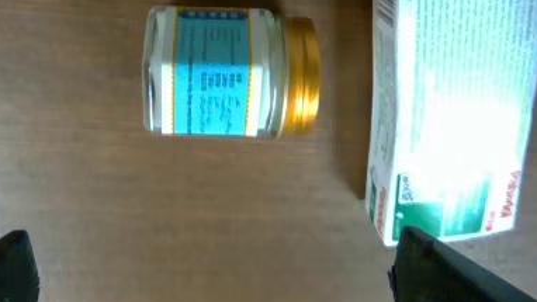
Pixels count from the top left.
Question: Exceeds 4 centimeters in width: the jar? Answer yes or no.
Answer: yes

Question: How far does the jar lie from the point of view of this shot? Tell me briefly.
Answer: The camera is 12.8 centimeters from the jar.

